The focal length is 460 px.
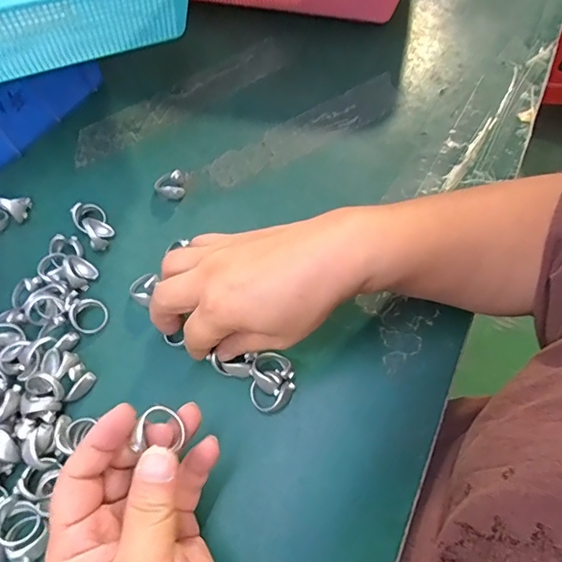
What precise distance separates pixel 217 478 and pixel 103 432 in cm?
9.3

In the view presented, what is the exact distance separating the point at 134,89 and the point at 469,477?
0.419m

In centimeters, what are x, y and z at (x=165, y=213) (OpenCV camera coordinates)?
(-9.6, -5.6, 38.0)

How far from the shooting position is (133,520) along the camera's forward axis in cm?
19.8

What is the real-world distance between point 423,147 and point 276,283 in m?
0.237

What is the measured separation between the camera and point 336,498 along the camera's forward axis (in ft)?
0.921

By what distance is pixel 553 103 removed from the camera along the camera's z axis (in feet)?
4.337

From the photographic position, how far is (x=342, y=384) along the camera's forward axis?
1.025 ft

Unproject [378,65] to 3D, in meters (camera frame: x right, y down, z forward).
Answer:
(0.096, -0.211, 0.448)

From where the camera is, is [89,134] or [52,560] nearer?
[52,560]

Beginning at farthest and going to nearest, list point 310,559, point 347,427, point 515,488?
point 347,427 > point 310,559 > point 515,488

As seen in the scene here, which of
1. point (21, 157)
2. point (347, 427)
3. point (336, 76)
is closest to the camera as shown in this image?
point (347, 427)

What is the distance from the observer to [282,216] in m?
0.378

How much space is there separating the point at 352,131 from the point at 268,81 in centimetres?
10.1

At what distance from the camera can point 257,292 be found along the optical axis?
0.810ft

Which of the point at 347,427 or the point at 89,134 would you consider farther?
the point at 89,134

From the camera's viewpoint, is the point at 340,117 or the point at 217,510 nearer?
the point at 217,510

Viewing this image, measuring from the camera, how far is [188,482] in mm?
235

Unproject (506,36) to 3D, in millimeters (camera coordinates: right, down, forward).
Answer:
(234, -254, 475)

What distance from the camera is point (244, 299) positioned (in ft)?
0.811

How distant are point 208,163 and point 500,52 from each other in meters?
0.323

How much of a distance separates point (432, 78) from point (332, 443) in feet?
1.168

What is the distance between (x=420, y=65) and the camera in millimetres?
452
